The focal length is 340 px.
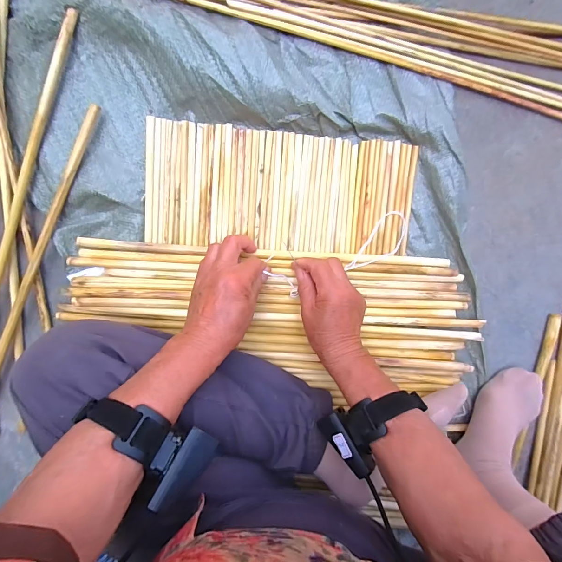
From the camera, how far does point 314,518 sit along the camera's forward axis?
0.33 metres

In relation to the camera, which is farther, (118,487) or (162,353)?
(162,353)

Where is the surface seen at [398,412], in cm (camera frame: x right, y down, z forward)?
(10.9, 12.1, 31.6)

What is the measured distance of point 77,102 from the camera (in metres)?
0.39

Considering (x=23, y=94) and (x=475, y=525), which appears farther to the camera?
(x=23, y=94)

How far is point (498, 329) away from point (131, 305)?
1.556ft

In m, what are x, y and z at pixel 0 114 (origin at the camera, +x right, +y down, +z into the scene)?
(-0.305, -0.181, 0.379)

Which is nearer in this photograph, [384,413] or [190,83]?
[384,413]

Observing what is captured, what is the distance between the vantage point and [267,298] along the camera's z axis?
42.2 cm

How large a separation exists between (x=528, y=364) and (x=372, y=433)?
298 millimetres

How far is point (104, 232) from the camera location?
41.8 centimetres

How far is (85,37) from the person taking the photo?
1.214ft

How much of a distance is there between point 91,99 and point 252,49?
0.612ft

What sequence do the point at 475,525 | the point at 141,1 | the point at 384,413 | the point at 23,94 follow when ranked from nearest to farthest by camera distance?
the point at 475,525 < the point at 384,413 < the point at 141,1 < the point at 23,94

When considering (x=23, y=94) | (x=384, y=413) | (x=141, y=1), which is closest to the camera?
(x=384, y=413)

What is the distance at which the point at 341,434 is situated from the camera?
1.181 feet

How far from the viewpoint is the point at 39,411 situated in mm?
306

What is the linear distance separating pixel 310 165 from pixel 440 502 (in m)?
0.35

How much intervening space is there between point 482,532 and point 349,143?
0.38 m

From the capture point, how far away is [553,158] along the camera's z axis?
42.5 cm

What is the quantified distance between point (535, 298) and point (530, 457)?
0.767ft

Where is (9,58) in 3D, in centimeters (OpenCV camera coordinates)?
(-29.7, -24.4, 38.2)

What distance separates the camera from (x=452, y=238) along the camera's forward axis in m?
0.42
